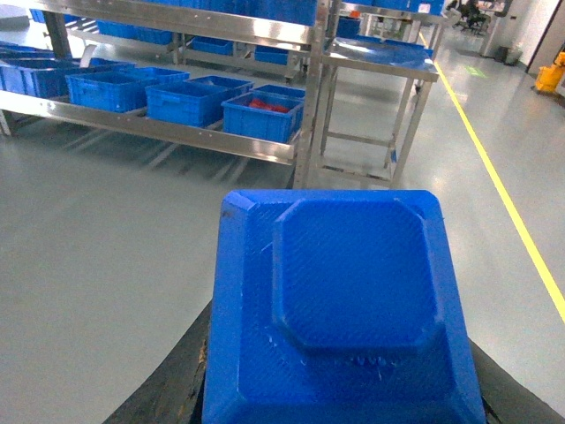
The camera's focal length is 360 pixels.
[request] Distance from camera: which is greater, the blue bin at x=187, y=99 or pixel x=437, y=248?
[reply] It would be the blue bin at x=187, y=99.
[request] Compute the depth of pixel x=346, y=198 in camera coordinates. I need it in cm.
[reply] It's roughly 7cm from the lens.
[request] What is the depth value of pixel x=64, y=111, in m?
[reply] Maybe 1.95m.
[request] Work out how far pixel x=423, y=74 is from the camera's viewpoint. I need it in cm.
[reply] It's about 163cm away.
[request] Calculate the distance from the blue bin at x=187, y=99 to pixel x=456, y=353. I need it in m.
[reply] 1.97m or so.
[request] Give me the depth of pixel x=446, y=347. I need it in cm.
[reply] The depth is 6cm.
